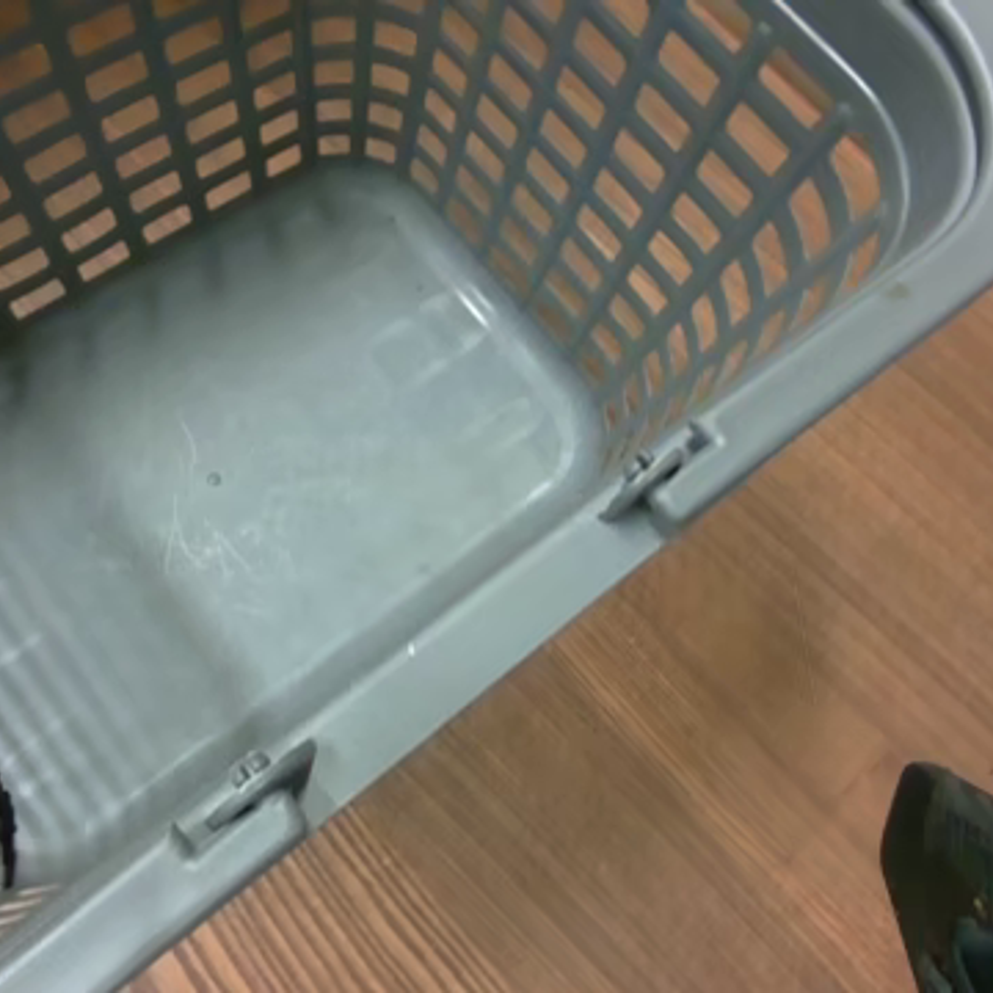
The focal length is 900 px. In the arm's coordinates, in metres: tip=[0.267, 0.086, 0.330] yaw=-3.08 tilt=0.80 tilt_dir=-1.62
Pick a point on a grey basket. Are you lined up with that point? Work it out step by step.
Grey basket: at (213, 492)
Going straight down, the gripper lands at: (351, 809)
Gap right in the picture ≈ -0.073 m
Gap up in the picture ≈ 0.144 m
Picture right, in the arm's axes = (cos(yaw), sin(yaw)) = (cos(-3.08), sin(-3.08)) = (-0.998, -0.062)
Picture up, in the arm's axes = (-sin(yaw), cos(yaw)) = (0.062, -0.998)
Move = gap right · picture right + gap up · picture up = -0.073 · (-0.998, -0.062) + 0.144 · (0.062, -0.998) = (0.082, -0.139) m
New position = tip + move = (0.267, 0.086) + (0.082, -0.139) = (0.349, -0.053) m
Length of the move = √(0.082² + (-0.139)²) = 0.161 m
Lined up (within 0.02 m)? 0.161 ≥ 0.02, so no
